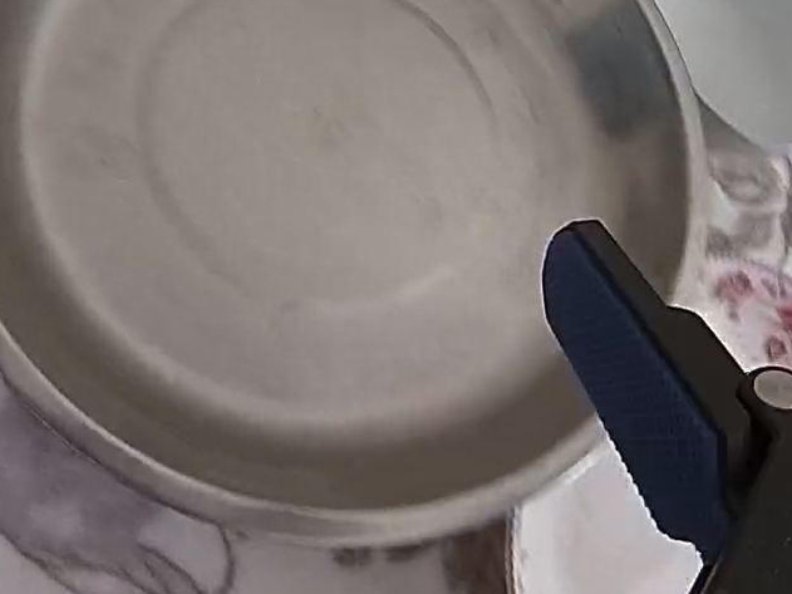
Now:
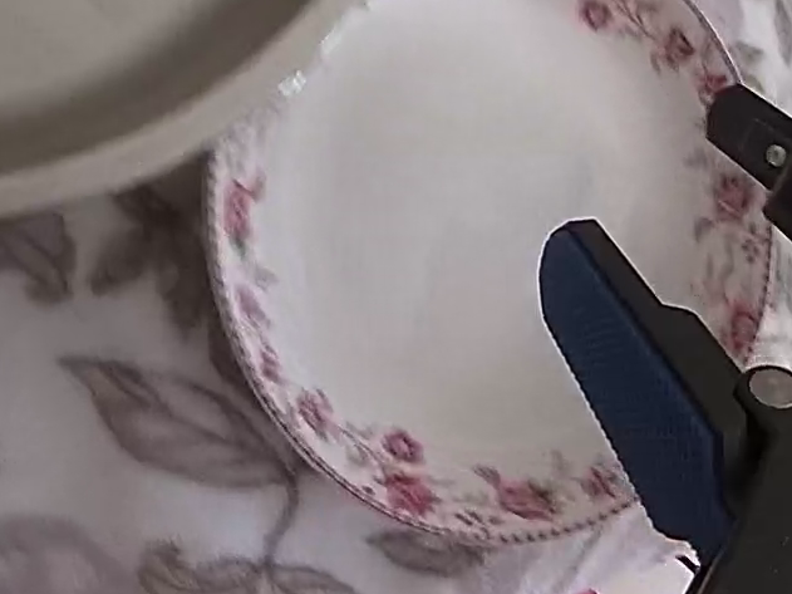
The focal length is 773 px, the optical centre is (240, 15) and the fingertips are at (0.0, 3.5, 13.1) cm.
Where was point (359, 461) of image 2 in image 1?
out of view
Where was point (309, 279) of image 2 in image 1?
[553, 552]
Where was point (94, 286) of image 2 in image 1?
[390, 555]
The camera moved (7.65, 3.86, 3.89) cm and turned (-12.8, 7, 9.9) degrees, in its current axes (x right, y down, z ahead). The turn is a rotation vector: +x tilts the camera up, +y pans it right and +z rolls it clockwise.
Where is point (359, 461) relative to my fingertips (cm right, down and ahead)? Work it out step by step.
In image 1: out of view, so can't triangulate
Depth: about 15.5 cm
Right of the camera: about 2.7 cm
Down from the camera: about 10.3 cm
Offset = (right, down, depth) - fingertips = (2.7, 10.3, 15.5) - (0.0, 3.5, 13.1) = (2.7, 6.8, 2.4) cm
Between the fingers? no
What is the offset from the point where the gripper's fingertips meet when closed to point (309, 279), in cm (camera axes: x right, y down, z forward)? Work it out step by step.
In image 1: (553, 552)
Lens distortion: too large to triangulate
Depth: about 18.7 cm
Right of the camera: about 1.7 cm
Down from the camera: about 6.7 cm
Offset = (right, down, depth) - fingertips = (1.7, 6.7, 18.7) - (0.0, 3.5, 13.1) = (1.7, 3.2, 5.6) cm
Between the fingers? no
